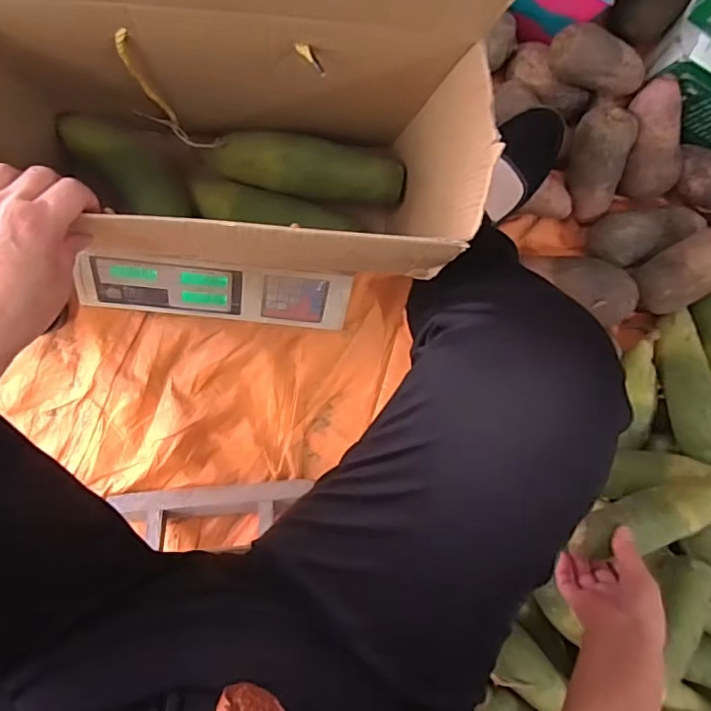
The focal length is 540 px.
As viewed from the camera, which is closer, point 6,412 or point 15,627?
point 15,627

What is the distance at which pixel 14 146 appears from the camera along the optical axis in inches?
16.78

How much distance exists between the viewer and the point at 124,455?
27.50 inches

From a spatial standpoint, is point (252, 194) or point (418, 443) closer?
point (418, 443)

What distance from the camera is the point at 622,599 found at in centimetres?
55.3

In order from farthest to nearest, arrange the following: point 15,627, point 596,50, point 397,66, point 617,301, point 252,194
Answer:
point 617,301
point 596,50
point 252,194
point 397,66
point 15,627

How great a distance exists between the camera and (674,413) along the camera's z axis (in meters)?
0.734

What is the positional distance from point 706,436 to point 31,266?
0.734 metres

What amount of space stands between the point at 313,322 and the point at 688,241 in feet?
1.558

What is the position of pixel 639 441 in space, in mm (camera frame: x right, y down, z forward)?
(352, 103, 742)

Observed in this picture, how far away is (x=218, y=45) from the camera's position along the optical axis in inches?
14.09

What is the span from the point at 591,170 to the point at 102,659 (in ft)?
2.306

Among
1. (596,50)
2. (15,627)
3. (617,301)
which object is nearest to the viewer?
(15,627)

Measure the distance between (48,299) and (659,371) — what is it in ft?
2.353

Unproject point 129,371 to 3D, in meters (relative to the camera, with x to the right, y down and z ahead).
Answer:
(-0.293, 0.017, 0.674)

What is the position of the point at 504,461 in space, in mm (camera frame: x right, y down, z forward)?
(83, 58, 330)

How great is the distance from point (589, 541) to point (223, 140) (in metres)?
0.567

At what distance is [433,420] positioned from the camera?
32.1 cm

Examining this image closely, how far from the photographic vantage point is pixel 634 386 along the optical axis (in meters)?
0.737

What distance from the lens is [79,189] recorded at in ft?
1.023

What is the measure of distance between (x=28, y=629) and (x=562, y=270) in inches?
25.31

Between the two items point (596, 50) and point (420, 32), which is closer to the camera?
point (420, 32)

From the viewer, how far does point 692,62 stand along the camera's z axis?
0.627 metres
